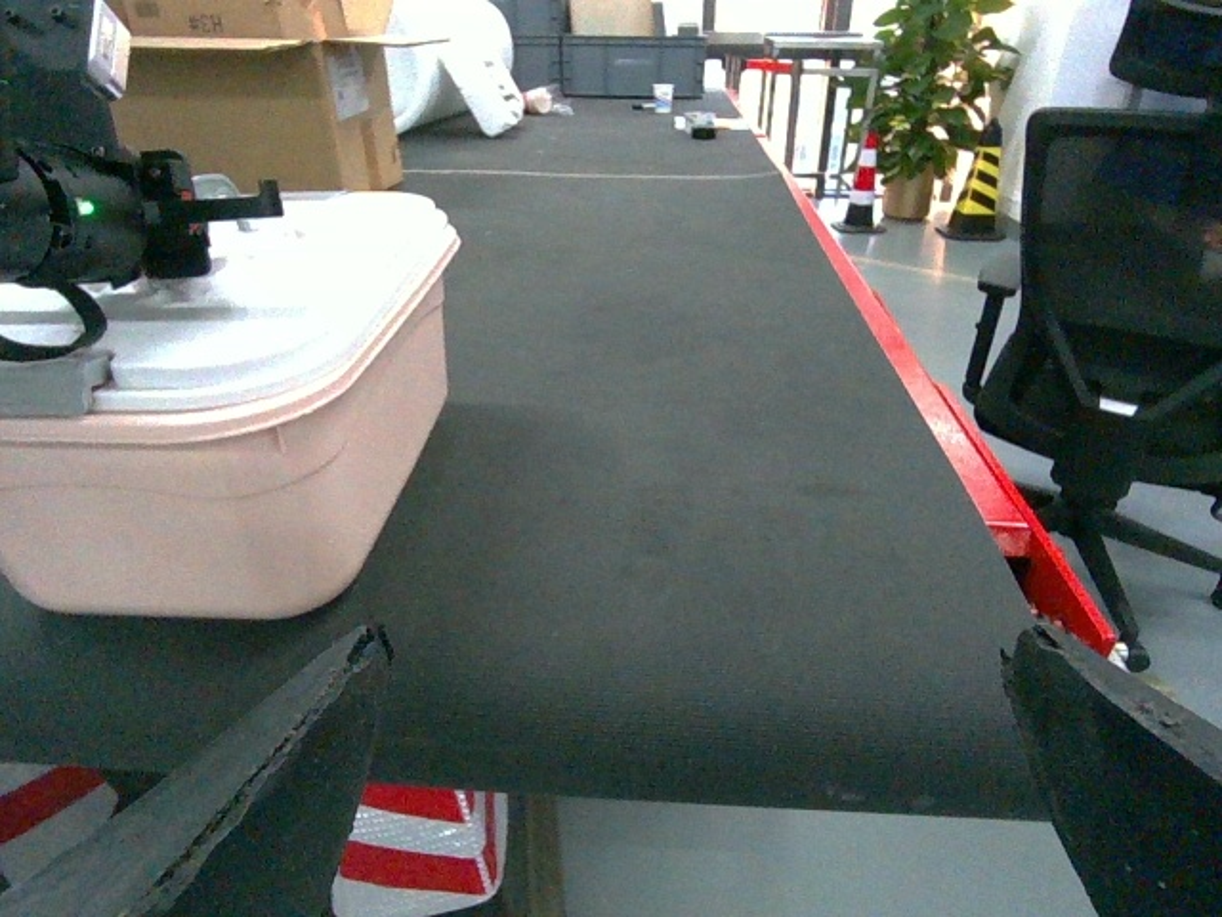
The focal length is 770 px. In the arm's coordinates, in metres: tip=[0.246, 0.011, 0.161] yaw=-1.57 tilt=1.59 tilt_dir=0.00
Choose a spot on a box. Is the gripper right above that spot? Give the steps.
Box: at (231, 480)
Spot straight below the gripper: below the image
Offset right in the image ~ -0.188 m
Offset up in the image ~ 0.223 m
Image right, in the arm's axes = (cos(yaw), sin(yaw)) = (cos(-1.57), sin(-1.57)) = (0.001, -1.000)
Image up, in the arm's axes = (-sin(yaw), cos(yaw)) = (1.000, 0.001)
Move = offset right * image right + offset up * image up = -0.188 * (0.001, -1.000) + 0.223 * (1.000, 0.001) = (0.223, 0.188) m
Target = tip + move = (0.246, 0.011) + (0.223, 0.188) = (0.469, 0.199) m
Length of the move = sqrt(0.223**2 + 0.188**2) = 0.292 m
Lined up (within 0.02 m)? 0.292 >= 0.02, so no
